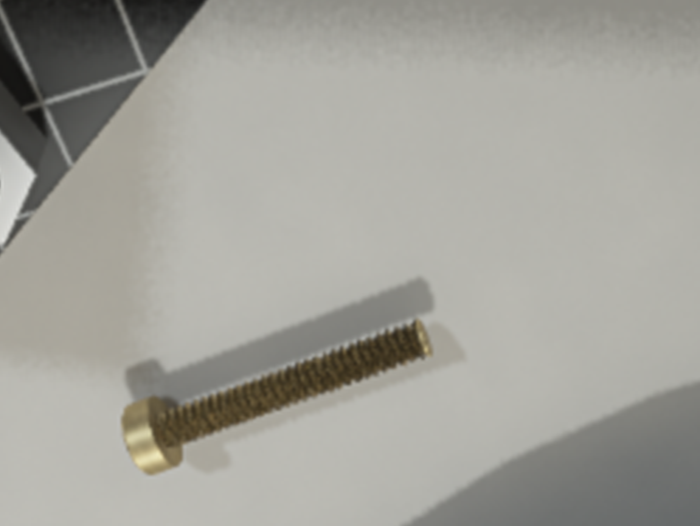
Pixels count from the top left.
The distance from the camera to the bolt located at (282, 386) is 14 cm.
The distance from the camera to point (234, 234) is 13 cm.
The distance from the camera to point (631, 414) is 15 cm.
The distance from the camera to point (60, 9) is 12 cm.
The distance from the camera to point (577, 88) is 13 cm.
